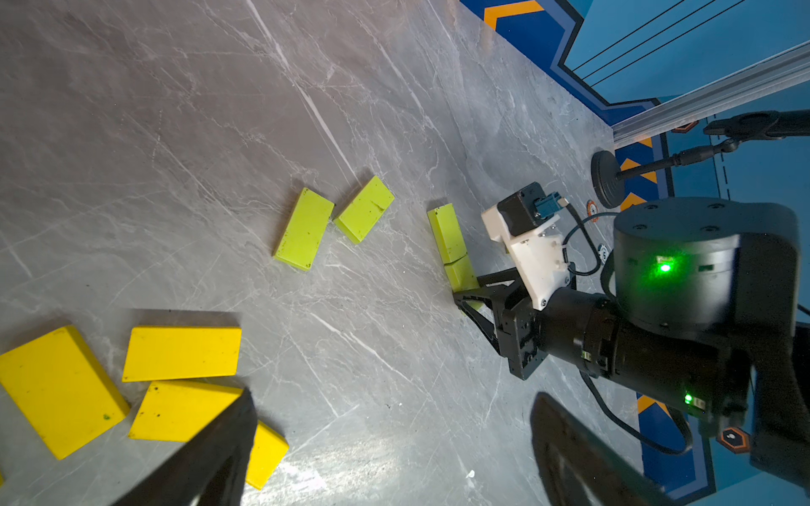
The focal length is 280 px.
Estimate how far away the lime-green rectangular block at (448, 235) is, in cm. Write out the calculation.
Physical size ≈ 5.9 cm
Opposite edges: (439, 207), (456, 260)
Size in the image = sqrt((456 - 439)^2 + (260 - 207)^2) = 56 px
Depth = focal length * physical size / size in the image = 280 * 5.9 / 56 = 29.5 cm
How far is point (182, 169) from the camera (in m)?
0.207
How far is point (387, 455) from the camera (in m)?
0.264
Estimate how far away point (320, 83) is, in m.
0.275
